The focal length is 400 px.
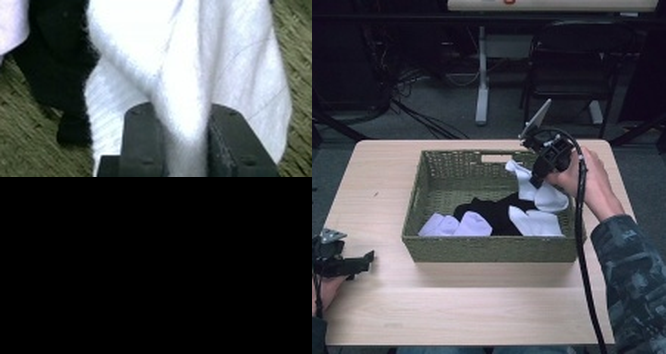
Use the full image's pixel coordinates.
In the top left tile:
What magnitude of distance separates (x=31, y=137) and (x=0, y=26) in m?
0.080

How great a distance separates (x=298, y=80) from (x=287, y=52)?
0.021 meters

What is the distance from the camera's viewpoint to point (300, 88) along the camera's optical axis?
0.274 meters

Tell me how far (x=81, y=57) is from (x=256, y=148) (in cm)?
19.7

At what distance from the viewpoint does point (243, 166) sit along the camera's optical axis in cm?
7.4

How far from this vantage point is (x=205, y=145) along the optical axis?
9.4 cm

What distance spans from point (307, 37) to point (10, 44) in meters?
0.194

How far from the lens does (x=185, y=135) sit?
92 millimetres

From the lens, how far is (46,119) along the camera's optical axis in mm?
273

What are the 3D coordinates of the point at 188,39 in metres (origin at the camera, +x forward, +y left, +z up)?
(0.091, -0.007, 0.011)

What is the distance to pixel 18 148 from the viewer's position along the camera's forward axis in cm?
27.6

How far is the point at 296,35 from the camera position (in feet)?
0.900

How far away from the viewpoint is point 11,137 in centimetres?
27.6

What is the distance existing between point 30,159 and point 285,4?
8.13 inches

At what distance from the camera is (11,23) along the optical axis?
0.236 metres

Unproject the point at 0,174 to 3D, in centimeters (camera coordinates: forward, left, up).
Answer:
(23.2, 9.3, -5.1)

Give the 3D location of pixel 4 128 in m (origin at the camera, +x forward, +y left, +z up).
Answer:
(0.274, 0.106, -0.028)
